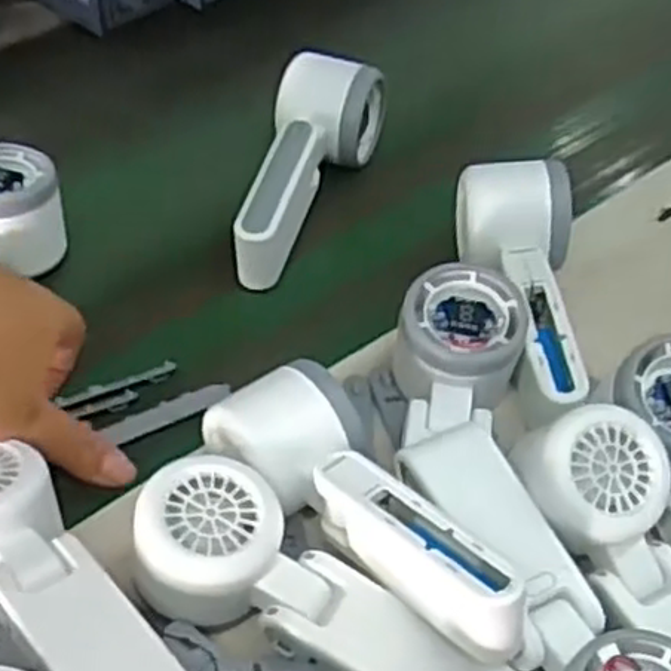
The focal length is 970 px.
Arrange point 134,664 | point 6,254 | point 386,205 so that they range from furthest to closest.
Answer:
point 386,205 → point 6,254 → point 134,664

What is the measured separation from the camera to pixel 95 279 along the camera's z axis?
1.820 ft

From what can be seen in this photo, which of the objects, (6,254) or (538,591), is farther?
(6,254)

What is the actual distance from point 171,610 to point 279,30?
0.49 m

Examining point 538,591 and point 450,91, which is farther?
point 450,91

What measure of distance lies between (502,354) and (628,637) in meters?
0.14

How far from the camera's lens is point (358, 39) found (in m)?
0.75

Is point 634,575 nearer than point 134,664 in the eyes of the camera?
No

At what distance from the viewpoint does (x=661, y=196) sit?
2.019 feet

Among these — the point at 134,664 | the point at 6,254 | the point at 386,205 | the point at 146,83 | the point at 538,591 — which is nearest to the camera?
the point at 134,664

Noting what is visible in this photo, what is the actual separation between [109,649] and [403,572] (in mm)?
113

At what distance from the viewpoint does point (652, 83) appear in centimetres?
72.6

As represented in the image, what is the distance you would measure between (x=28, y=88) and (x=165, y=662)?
18.87 inches

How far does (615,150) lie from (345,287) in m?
0.22

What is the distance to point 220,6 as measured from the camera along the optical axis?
0.76m

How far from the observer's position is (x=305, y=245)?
0.59 metres

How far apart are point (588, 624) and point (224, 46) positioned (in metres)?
0.51

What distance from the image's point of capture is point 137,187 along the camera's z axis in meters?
0.63

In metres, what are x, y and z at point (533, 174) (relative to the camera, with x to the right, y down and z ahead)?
(0.103, -0.080, 0.533)

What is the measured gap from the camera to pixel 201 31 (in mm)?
743

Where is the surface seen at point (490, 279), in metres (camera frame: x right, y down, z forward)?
(0.072, -0.023, 0.467)

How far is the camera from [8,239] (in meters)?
0.53

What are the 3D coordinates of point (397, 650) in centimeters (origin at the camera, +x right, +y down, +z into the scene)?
(2.4, 12.2, 36.1)
